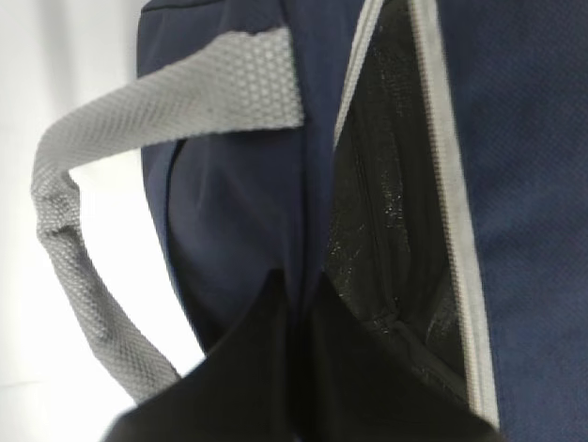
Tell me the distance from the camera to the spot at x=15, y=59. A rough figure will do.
29 centimetres
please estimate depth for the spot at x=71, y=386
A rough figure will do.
33 centimetres
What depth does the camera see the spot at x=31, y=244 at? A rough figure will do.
31 centimetres
